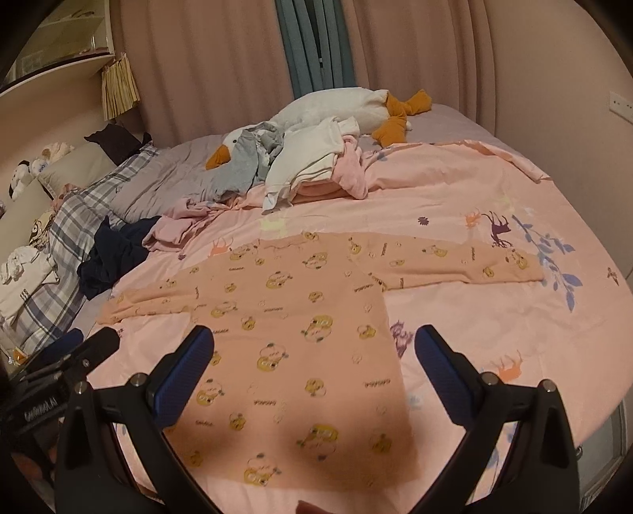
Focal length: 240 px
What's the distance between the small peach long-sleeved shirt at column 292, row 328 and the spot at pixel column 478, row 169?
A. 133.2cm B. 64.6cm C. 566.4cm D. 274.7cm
B
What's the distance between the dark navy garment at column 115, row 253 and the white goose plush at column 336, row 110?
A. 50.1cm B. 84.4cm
B
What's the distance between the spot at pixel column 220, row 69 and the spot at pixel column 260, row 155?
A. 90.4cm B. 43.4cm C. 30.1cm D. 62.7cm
A
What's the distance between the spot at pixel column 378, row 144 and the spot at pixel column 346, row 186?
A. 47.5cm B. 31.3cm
B
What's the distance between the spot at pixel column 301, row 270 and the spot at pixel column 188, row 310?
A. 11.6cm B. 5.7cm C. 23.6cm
C
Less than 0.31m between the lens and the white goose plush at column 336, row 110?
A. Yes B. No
B
